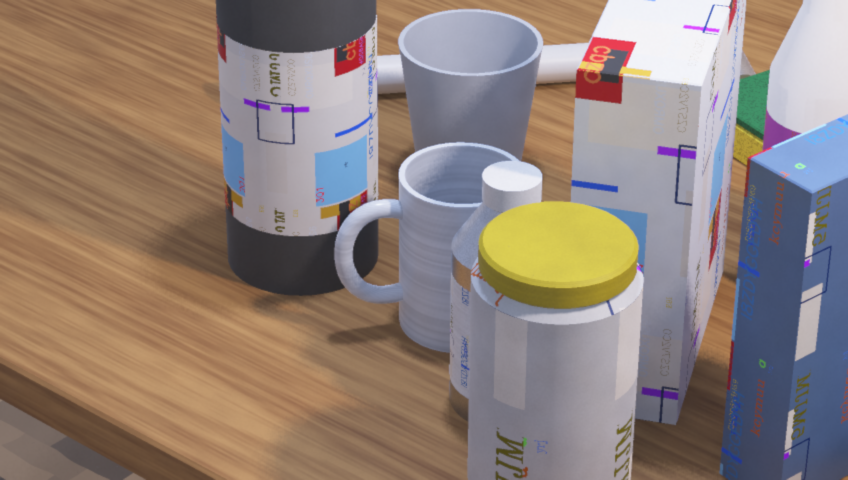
From the lens, the cup near (470, 96) is about 137 centimetres away.
The real-world distance between the jar near (554, 345) and the box near (663, 166) is approximately 12 centimetres.
In terms of distance to the camera, between pixel (434, 287) and pixel (51, 444) the larger belongs to pixel (51, 444).
Looking through the camera, the jar near (554, 345) is about 109 centimetres away.
Pixel (244, 189) has a depth from the camera of 131 centimetres.
